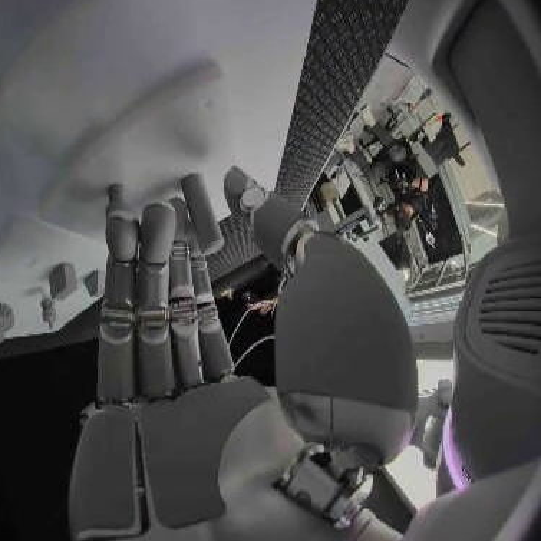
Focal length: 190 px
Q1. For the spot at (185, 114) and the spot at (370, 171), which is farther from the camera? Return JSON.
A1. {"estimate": "spot at (370, 171)"}

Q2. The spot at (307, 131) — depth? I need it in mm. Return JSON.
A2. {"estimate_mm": 160}

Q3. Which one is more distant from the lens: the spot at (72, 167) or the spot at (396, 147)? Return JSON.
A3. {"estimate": "spot at (396, 147)"}

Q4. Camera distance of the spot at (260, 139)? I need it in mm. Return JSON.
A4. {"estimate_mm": 131}

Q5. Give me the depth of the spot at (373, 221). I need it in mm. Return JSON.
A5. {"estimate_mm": 1137}

